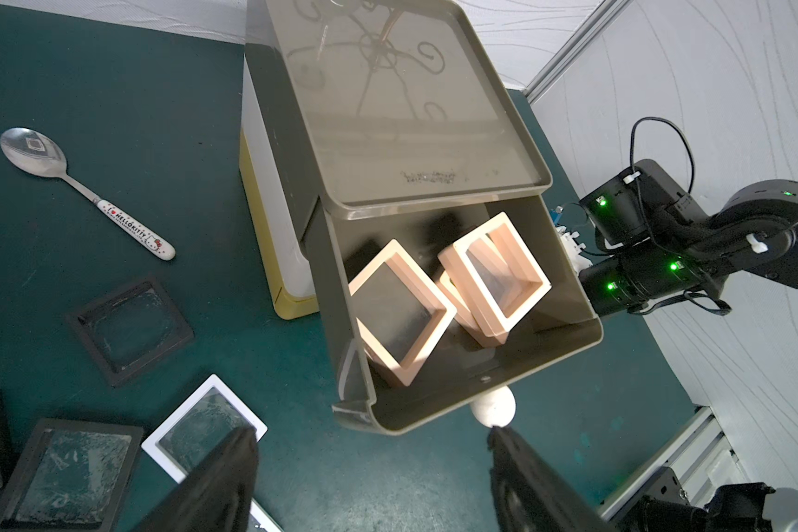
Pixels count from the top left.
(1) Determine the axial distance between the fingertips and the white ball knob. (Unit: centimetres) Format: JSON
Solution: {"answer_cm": 7.6}
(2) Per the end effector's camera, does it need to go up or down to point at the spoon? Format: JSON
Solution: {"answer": "up"}
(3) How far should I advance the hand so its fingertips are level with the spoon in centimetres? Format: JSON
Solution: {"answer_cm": 24.1}
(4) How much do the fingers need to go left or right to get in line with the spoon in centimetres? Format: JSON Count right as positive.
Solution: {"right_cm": -31.7}
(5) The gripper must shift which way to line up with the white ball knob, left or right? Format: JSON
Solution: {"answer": "right"}
